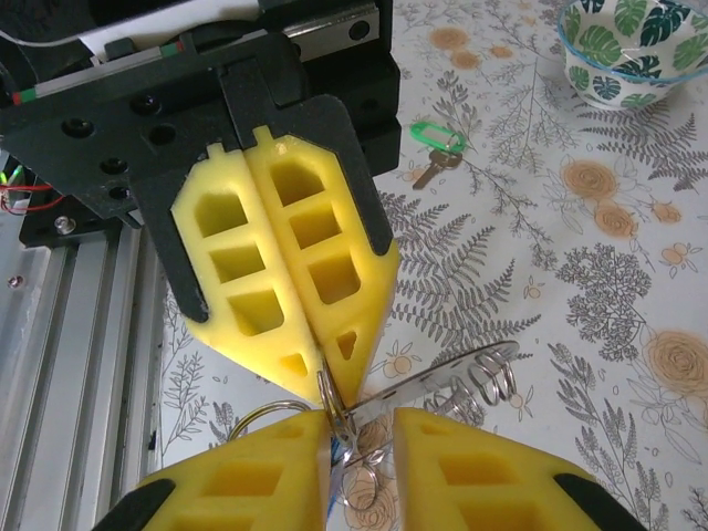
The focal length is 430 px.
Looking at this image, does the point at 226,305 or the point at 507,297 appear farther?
the point at 507,297

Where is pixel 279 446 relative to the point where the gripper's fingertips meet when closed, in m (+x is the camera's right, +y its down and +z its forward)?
(-0.014, -0.005, -0.020)

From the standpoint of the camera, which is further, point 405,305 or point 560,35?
point 560,35

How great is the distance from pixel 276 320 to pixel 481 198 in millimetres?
255

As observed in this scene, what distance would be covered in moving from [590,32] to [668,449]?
1.138 feet

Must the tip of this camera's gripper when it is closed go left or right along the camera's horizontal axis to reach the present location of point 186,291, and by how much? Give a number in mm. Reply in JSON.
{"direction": "left", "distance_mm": 39}

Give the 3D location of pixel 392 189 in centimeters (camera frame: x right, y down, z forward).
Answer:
(2.7, -5.8, 33.3)

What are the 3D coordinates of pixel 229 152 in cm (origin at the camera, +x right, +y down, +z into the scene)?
(-2.9, -2.6, 9.9)

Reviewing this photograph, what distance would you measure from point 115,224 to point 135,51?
0.839ft

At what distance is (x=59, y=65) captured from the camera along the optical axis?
9.6 centimetres

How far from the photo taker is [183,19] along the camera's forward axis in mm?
95

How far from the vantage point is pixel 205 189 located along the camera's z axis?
0.318 ft

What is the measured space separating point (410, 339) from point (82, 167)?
20.2 centimetres

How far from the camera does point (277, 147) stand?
0.325 ft

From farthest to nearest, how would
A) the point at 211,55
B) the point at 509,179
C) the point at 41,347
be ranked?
the point at 509,179, the point at 41,347, the point at 211,55

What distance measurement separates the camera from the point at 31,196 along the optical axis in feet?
1.072

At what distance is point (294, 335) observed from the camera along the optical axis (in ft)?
0.315

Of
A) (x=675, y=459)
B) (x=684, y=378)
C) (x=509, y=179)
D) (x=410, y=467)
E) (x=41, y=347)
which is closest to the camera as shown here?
(x=410, y=467)

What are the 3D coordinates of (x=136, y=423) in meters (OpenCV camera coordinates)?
(-0.129, 0.092, 0.250)

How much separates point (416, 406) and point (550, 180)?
0.672 ft

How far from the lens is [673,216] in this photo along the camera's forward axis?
30.9 cm

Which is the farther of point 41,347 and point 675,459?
point 41,347

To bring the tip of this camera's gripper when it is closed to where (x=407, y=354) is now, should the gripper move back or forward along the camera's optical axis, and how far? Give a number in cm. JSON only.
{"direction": "forward", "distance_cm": 16.9}

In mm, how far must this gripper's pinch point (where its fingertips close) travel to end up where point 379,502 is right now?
153

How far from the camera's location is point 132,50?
9.4 centimetres

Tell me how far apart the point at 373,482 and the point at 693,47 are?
0.412 metres

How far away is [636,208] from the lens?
0.314 metres
